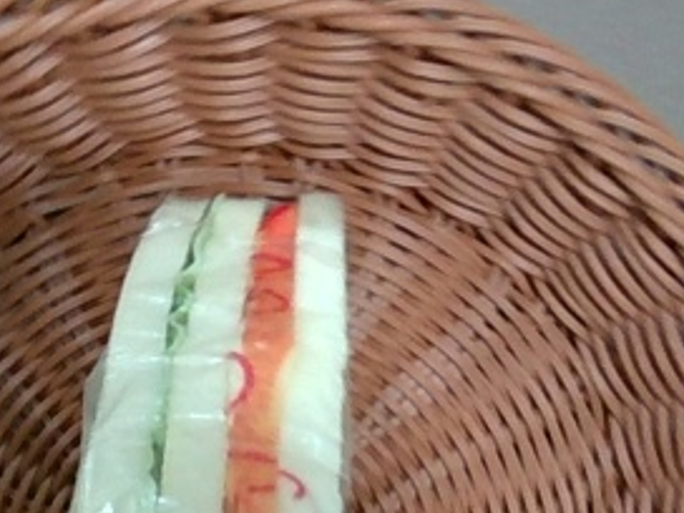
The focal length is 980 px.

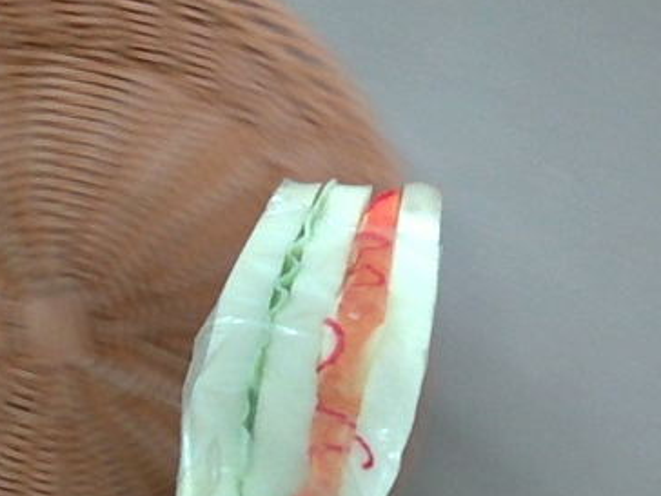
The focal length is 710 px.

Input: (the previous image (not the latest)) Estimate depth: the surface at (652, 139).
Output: Roughly 0.218 m from the viewpoint.
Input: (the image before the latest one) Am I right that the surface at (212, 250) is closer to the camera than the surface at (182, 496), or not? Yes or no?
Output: no
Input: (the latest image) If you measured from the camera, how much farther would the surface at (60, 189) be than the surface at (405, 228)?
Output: 0.130 m behind.
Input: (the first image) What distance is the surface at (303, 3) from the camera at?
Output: 0.206 m from the camera.
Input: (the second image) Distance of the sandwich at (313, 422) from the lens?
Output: It's roughly 0.130 m from the lens.
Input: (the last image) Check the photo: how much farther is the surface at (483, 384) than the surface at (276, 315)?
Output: That's about 0.163 m.
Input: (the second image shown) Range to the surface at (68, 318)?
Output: Around 0.289 m.
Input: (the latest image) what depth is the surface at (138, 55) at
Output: That's 0.277 m.
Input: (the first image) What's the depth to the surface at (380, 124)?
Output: Estimated at 0.235 m.
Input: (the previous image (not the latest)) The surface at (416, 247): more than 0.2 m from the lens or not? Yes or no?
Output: yes
